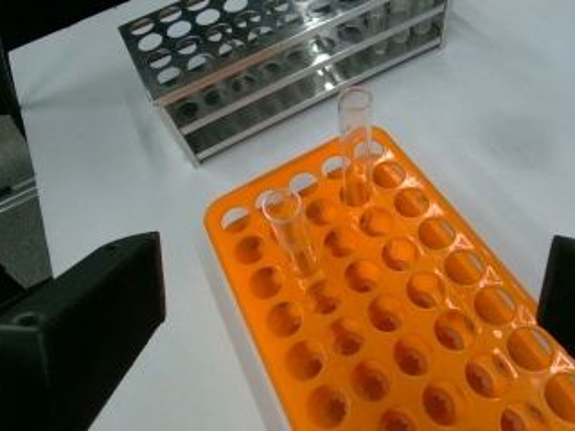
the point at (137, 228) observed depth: 30.2 cm
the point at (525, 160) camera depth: 26.6 cm
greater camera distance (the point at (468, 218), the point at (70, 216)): the point at (70, 216)
